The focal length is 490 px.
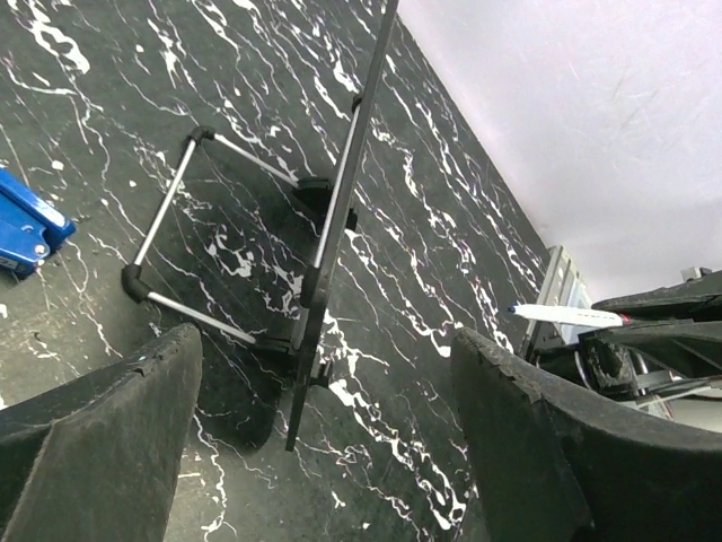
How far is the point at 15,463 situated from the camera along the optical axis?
5.7 centimetres

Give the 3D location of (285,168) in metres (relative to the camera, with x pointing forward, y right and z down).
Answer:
(0.455, -0.071, -0.095)

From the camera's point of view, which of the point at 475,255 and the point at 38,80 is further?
the point at 475,255

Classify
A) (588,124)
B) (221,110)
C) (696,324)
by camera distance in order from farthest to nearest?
(588,124) → (221,110) → (696,324)

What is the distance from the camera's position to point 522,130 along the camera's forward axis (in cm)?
78.5

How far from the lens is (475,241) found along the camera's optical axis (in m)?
0.669

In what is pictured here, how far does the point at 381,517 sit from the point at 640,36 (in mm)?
674

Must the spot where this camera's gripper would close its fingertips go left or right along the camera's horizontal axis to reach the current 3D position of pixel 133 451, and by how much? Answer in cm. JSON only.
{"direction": "left", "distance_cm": 3.3}

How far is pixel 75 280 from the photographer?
289mm

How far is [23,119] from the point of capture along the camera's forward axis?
0.979 feet

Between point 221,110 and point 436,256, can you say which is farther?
point 436,256

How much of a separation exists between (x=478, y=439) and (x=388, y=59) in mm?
642

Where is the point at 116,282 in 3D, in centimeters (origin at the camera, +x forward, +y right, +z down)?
(30.7, -15.9, 0.8)

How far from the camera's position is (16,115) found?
0.972ft

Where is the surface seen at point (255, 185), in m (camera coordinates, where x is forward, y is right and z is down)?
(0.421, -0.092, -0.074)

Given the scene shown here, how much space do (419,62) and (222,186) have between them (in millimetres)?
460

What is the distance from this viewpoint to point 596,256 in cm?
85.1

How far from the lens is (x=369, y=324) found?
46.5 cm

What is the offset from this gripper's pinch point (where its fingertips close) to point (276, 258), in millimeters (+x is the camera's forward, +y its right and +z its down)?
(262, -60, -30)

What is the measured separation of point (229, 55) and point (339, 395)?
0.327m

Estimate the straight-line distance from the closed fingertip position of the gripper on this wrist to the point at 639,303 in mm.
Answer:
222

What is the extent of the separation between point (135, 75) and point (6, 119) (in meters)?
0.108

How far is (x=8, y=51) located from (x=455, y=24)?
618 mm

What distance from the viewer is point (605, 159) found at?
0.759 metres

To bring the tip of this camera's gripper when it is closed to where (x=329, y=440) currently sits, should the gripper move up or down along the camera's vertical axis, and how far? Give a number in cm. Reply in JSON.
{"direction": "down", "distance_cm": 11.6}

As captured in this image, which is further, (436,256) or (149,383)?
(436,256)

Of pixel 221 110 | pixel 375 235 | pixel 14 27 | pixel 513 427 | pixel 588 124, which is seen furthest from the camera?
pixel 588 124
